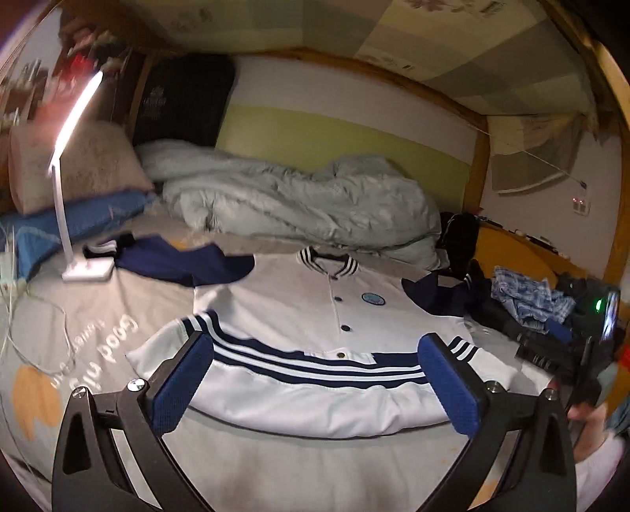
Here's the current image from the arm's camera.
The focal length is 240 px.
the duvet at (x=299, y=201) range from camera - 882 millimetres
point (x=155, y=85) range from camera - 789 millimetres
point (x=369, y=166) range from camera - 1055 millimetres
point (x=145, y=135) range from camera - 894 millimetres
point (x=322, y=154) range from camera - 1110 millimetres
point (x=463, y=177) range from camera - 1201 millimetres
